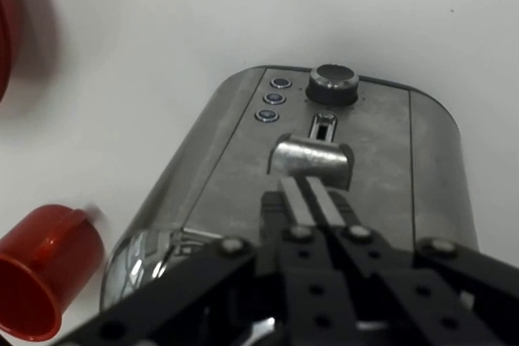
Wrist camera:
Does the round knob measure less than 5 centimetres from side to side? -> Yes
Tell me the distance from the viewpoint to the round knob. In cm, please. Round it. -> Depth: 26 centimetres.
